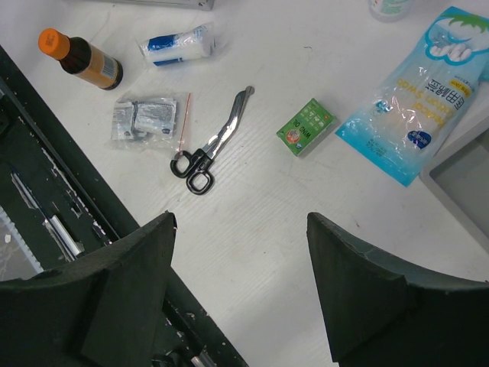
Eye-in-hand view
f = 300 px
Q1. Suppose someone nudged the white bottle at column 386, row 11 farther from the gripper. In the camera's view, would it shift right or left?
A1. right

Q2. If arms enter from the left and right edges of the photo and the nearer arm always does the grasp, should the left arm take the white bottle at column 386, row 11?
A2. no

